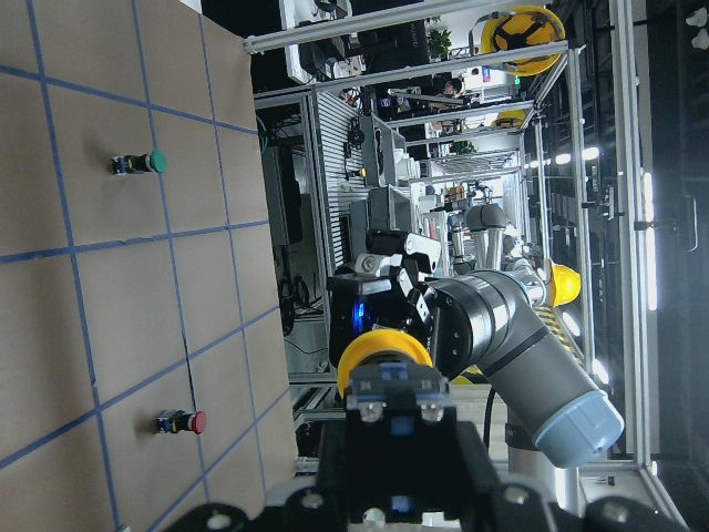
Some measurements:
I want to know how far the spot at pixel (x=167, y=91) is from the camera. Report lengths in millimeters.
The spot at pixel (x=167, y=91) sits about 993 millimeters away.
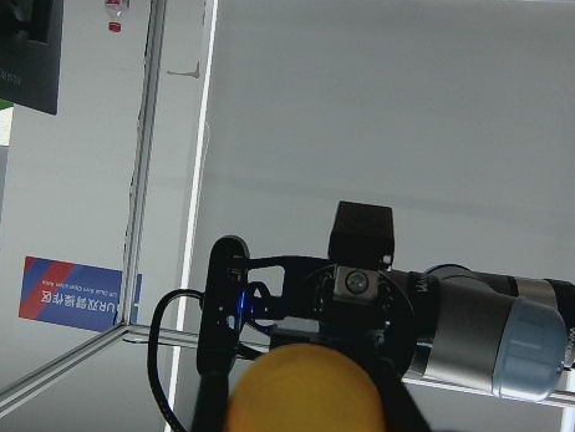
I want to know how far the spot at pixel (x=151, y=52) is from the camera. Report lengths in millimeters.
The spot at pixel (x=151, y=52) sits about 1435 millimeters away.
